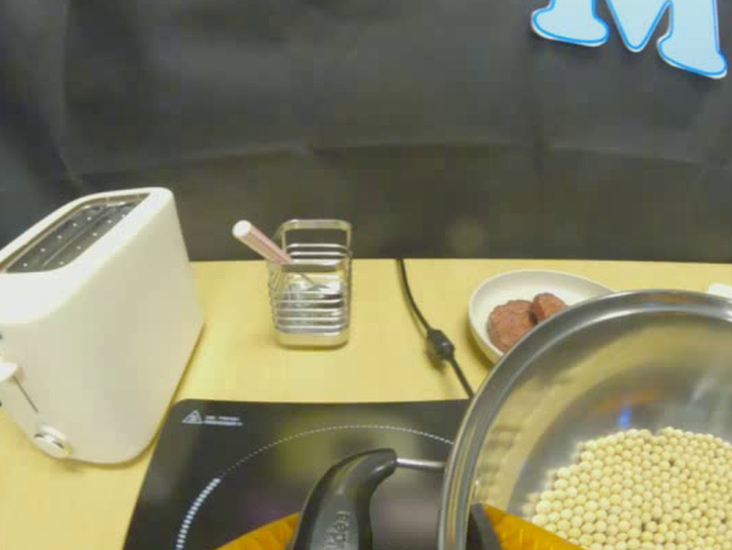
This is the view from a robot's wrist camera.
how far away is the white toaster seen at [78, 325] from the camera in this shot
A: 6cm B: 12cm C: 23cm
C
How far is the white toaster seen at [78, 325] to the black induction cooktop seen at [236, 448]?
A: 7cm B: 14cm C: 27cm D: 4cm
B
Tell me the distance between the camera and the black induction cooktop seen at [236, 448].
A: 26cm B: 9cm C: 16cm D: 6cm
A
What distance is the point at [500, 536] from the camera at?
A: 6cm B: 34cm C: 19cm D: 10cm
D
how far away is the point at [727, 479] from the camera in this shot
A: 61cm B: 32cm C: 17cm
C
